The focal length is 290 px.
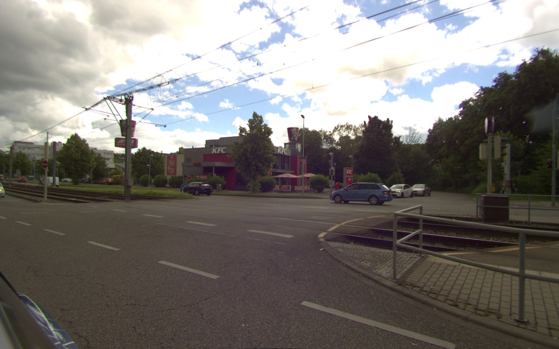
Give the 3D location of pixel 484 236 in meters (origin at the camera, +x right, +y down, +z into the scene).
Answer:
(5.97, 1.74, 8.26)

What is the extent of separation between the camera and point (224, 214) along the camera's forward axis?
12199 millimetres

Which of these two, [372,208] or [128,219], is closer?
[128,219]

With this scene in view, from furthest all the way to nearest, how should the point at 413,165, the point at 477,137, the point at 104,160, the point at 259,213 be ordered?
the point at 104,160 > the point at 413,165 > the point at 477,137 > the point at 259,213

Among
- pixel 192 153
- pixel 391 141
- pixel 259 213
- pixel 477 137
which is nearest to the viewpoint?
pixel 259 213

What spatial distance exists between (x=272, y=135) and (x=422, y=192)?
61.5 feet

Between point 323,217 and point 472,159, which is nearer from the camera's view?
point 323,217

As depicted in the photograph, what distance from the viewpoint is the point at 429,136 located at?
2770 inches

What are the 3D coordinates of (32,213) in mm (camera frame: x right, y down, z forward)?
(-11787, 1881, 14103)

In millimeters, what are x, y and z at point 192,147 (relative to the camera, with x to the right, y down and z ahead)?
(-17515, -5271, 61575)

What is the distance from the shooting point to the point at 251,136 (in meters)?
33.2

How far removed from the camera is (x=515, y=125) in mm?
36571

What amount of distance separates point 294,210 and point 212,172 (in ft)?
140

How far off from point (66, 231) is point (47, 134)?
17.8 metres

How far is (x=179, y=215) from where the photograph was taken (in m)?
12.2

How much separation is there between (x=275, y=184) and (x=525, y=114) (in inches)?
1179

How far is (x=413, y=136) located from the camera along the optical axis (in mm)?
78462

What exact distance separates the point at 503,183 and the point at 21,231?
32.3m

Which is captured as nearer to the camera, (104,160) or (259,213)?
(259,213)

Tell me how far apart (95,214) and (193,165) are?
1493 inches

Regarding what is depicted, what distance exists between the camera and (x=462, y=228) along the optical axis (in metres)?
8.80

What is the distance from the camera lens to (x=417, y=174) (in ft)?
212

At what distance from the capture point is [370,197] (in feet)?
62.0
